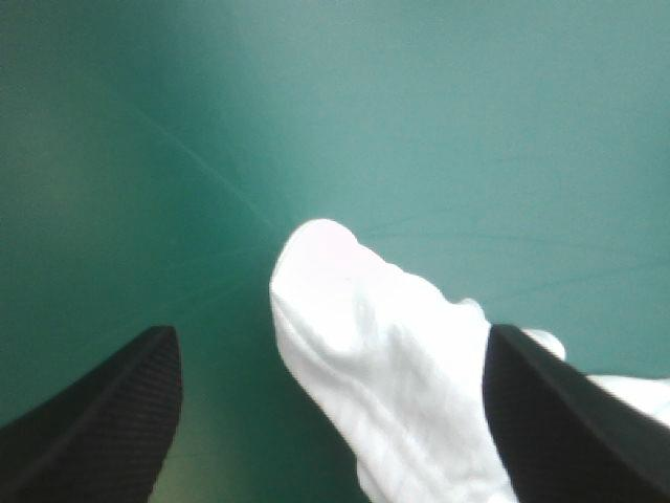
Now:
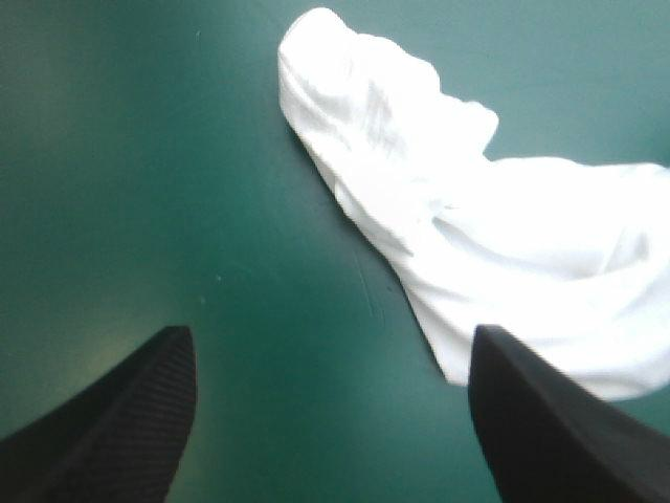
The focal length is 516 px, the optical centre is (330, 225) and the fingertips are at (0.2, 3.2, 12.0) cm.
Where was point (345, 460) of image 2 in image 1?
out of view
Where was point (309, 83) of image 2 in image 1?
[314, 332]
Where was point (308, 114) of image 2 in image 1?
[314, 369]
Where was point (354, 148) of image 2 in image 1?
[380, 418]
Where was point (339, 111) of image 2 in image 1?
[355, 370]
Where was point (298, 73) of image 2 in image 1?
[299, 319]
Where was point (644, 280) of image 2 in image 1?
out of view
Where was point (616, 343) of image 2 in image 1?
out of view
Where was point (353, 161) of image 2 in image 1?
[381, 438]
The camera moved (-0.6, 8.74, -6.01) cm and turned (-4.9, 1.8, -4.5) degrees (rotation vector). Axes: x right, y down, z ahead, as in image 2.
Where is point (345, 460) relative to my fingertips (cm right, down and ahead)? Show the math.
Same point in image 1: out of view, so can't triangulate
Depth by eye ≈ 26.5 cm
Right of the camera ≈ 0.8 cm
Down from the camera ≈ 11.9 cm
Offset = (right, down, depth) − fingertips = (0.8, 11.9, 26.5) − (0.2, 3.2, 12.0) = (0.6, 8.7, 14.5) cm
Between the fingers? no
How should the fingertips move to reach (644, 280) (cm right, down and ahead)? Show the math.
Same point in image 1: out of view, so can't triangulate
Depth by eye ≈ 27.0 cm
Right of the camera ≈ 16.2 cm
Down from the camera ≈ 2.8 cm
Offset = (right, down, depth) − fingertips = (16.2, 2.8, 27.0) − (0.2, 3.2, 12.0) = (16.0, -0.4, 15.0) cm
Between the fingers? no
